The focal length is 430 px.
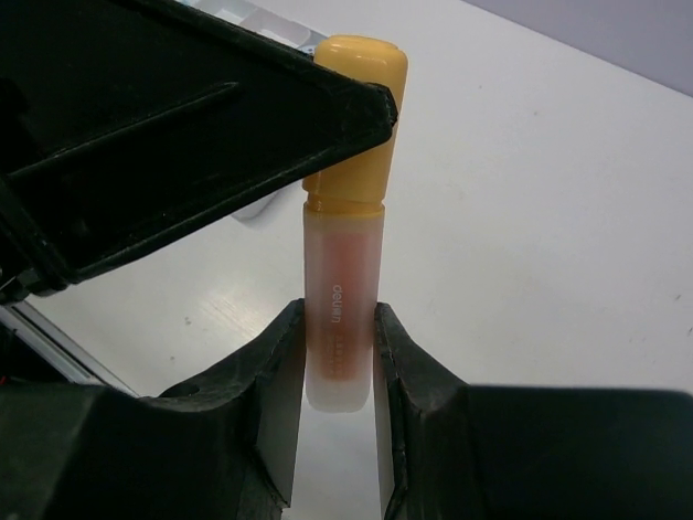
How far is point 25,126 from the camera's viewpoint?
0.088m

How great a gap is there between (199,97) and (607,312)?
475 mm

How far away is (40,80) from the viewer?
0.088 meters

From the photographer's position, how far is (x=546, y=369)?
424mm

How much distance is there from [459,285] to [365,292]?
1.147 ft

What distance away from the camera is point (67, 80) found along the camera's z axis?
3.50 inches

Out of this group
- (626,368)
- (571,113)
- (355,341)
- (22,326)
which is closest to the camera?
(355,341)

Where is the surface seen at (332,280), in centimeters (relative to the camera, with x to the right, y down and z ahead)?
(-0.4, 0.6, 13.0)

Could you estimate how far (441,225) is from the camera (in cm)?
49.4

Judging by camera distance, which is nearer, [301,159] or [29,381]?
[301,159]

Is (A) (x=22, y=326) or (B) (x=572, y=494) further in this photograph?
(A) (x=22, y=326)

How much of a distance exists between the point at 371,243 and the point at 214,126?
5.4cm

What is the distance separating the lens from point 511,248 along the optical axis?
1.572ft

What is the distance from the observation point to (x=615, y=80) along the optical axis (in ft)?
1.910

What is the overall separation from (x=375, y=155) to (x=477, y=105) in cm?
51.3

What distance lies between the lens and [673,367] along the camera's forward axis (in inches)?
16.57

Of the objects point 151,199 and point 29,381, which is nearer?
point 151,199

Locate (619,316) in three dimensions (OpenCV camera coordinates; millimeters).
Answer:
(286, 59, 444)

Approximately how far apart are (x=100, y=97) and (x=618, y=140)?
2.005ft

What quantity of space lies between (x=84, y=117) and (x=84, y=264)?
0.031m

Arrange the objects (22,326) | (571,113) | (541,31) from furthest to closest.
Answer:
(541,31) > (571,113) > (22,326)

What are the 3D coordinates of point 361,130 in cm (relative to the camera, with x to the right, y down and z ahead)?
(0.4, -3.1, 10.5)

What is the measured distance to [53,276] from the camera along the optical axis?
9.0 cm
